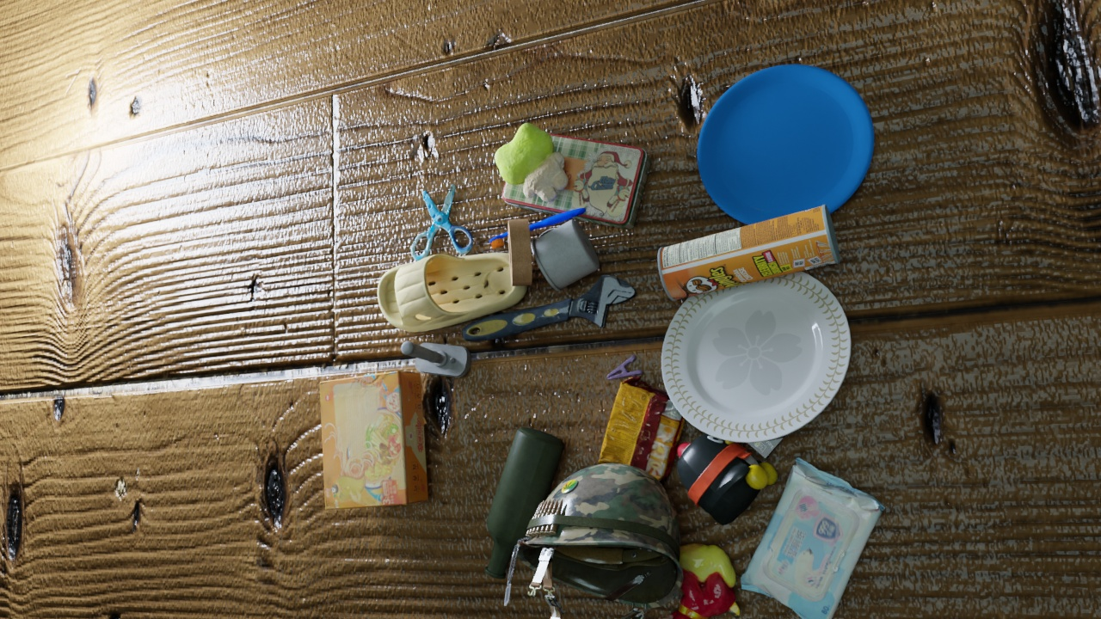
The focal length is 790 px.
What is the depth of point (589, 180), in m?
1.122
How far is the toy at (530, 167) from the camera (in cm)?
112.4
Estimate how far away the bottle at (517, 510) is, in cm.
110.2
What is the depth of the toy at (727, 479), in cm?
99.5
